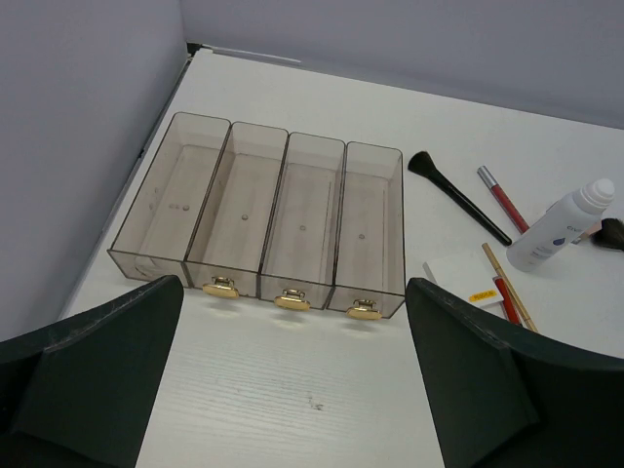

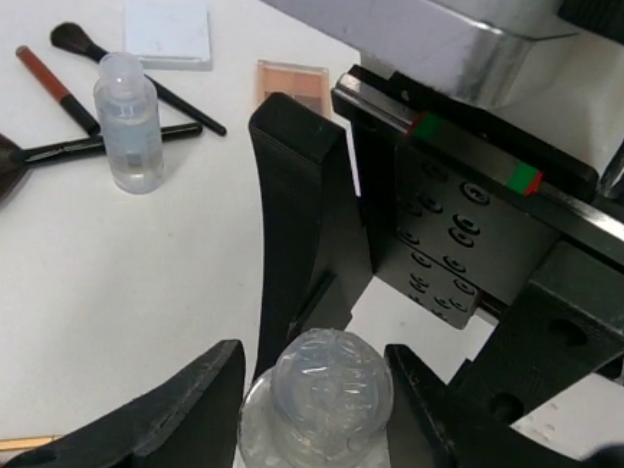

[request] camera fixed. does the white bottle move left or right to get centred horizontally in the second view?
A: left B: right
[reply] B
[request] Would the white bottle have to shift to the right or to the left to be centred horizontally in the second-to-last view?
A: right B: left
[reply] B
